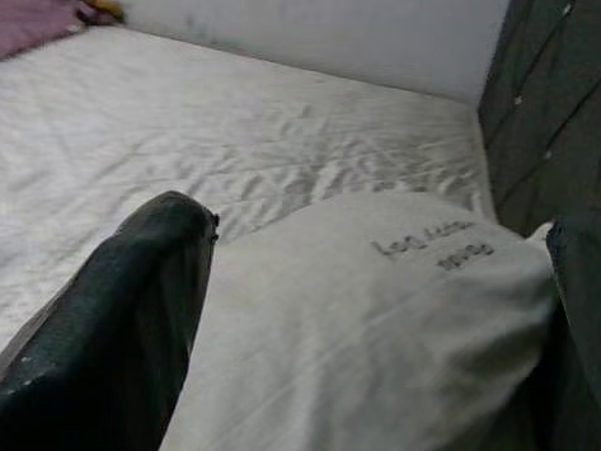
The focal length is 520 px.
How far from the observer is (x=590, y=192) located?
501mm

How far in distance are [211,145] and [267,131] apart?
0.413 feet

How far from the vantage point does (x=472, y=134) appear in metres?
1.114

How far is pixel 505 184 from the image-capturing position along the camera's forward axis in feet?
2.730

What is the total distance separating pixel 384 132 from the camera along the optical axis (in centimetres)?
107.7

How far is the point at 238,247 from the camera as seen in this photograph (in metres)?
0.494

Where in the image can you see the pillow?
[356, 332]

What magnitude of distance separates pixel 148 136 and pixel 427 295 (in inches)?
26.71

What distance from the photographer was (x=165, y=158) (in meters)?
0.893

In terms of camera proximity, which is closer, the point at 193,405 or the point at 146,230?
the point at 146,230

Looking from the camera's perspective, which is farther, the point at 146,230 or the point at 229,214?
the point at 229,214

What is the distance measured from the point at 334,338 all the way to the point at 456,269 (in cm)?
15.7

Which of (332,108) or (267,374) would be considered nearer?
(267,374)

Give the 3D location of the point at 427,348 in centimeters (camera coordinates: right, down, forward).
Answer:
(9.7, 9.4, 39.4)

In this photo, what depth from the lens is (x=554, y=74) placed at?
693 mm

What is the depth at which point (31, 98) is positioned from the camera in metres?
1.024

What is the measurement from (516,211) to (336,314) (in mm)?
452

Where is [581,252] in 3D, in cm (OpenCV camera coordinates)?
(5.0, 0.5, 8.9)
